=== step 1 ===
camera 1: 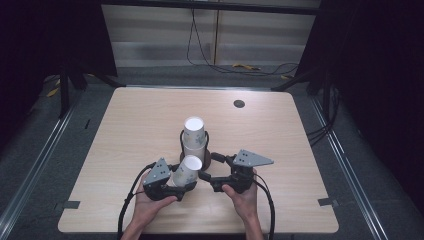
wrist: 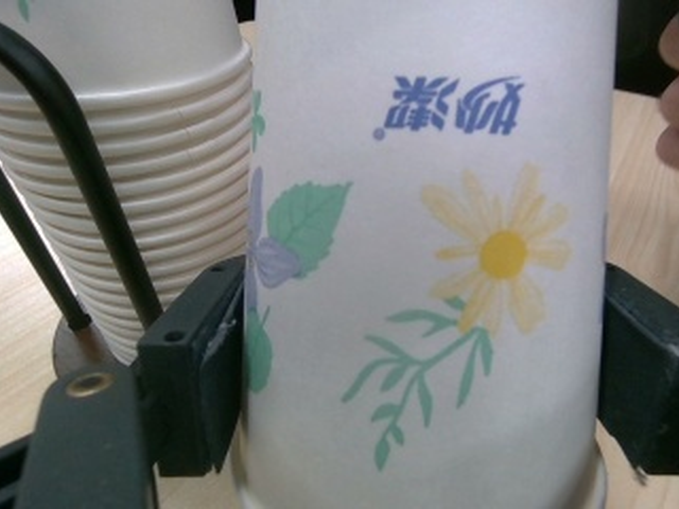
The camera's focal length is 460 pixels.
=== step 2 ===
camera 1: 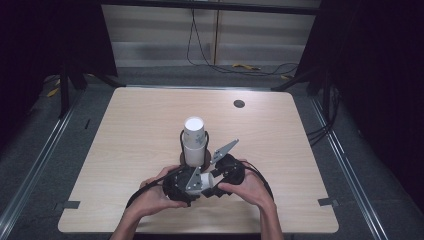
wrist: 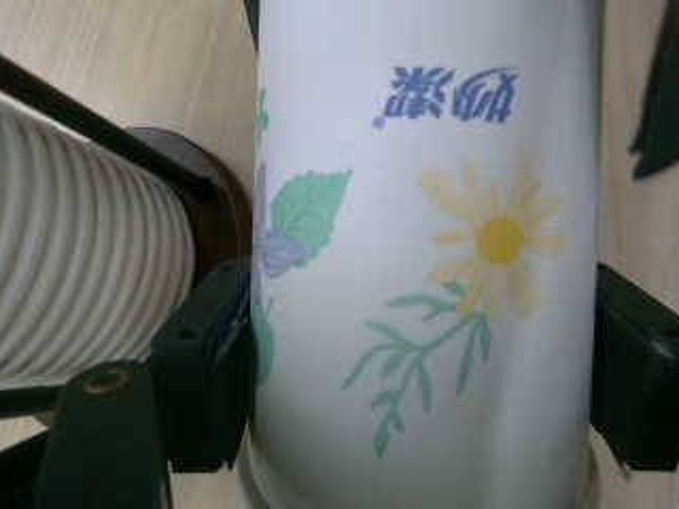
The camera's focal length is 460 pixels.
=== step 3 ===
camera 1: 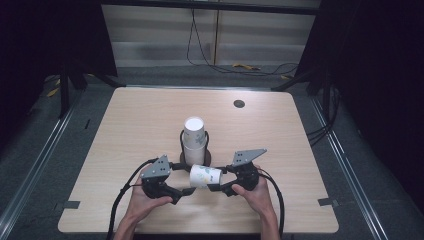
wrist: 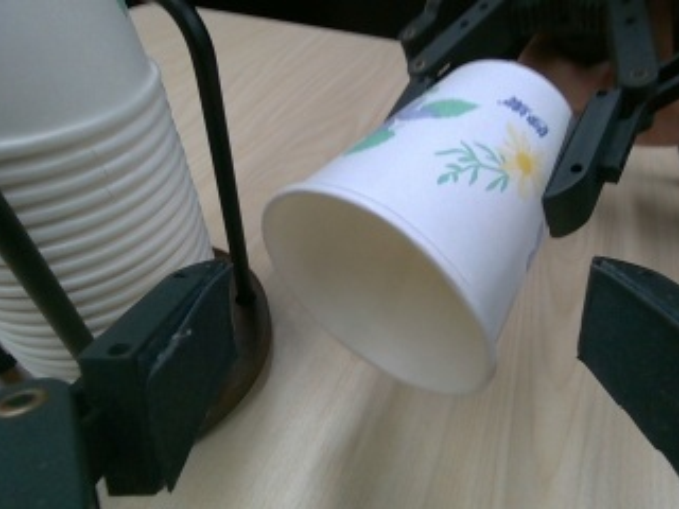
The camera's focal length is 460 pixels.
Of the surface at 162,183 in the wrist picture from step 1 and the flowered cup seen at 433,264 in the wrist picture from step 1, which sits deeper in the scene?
The surface at 162,183 in the wrist picture from step 1

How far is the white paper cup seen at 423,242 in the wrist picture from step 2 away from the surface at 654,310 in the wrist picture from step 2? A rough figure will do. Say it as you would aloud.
Four centimetres

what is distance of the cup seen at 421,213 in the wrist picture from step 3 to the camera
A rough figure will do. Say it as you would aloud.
Nine centimetres

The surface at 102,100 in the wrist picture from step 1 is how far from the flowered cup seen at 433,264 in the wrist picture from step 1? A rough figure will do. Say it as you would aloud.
Nine centimetres

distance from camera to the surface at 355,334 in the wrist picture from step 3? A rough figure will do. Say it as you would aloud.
Thirteen centimetres

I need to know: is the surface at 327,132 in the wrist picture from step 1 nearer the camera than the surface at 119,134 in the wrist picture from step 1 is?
Yes

